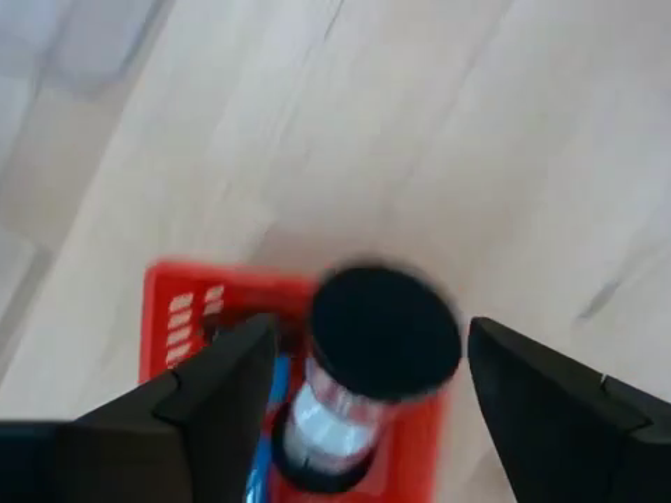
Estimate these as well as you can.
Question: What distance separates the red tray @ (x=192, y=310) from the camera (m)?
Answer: The red tray @ (x=192, y=310) sits about 0.182 m away.

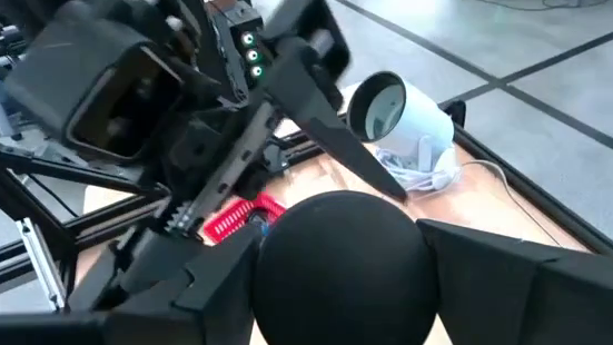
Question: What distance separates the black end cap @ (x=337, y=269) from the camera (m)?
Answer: The black end cap @ (x=337, y=269) sits about 0.083 m away.

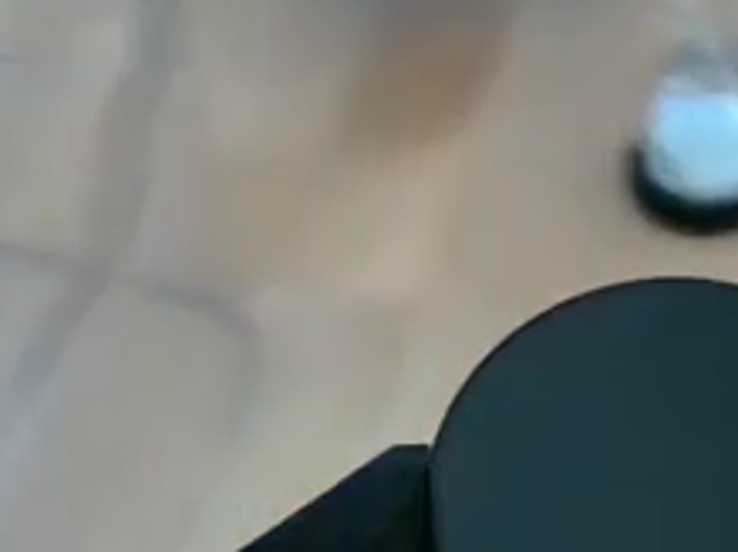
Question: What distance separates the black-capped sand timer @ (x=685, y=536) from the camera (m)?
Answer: The black-capped sand timer @ (x=685, y=536) sits about 0.090 m away.

